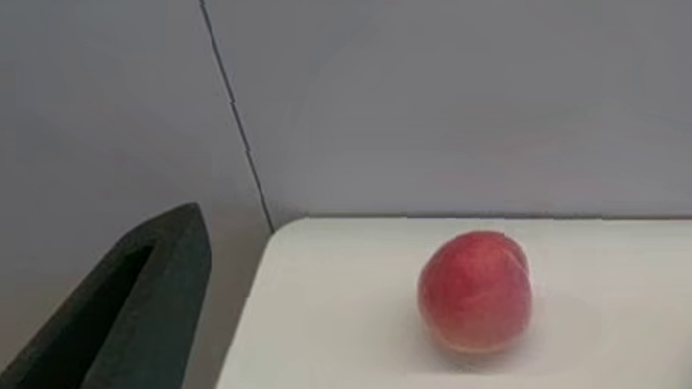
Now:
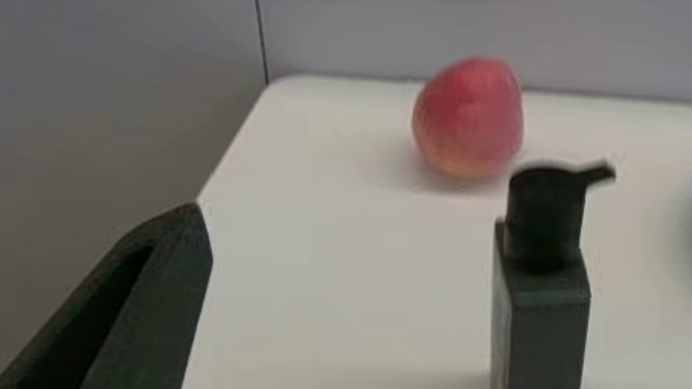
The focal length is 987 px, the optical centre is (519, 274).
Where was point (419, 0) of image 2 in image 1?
[413, 146]
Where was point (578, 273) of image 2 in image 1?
out of view
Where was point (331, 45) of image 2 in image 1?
[329, 189]
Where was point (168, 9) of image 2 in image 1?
[160, 169]
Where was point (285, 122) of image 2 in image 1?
[290, 285]
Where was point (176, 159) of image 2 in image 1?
hidden
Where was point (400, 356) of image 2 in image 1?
out of view
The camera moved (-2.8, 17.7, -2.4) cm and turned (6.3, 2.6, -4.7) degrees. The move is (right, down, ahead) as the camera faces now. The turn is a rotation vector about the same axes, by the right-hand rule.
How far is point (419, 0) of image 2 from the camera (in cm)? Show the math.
In image 1: (413, 146)
Lens distortion: small
With the camera's turn undone = (413, 146) rotated by (-6.3, -2.6, 4.7) degrees = (375, 245)
Shift in y = 245 - 0 = 245 px
Pixels from centre = 245 - 274 = -29 px
Depth = (focal length * move down - pixels from centre * move ahead) / shift = (987 * 17.7 - (-29) * (-2.4)) / 245 = (17469.9 - 69.6) / 245 = 17400.3 / 245 = 71.0 cm
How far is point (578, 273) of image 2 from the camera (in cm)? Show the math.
In image 1: out of view, so can't triangulate
Depth ≈ 40.9 cm
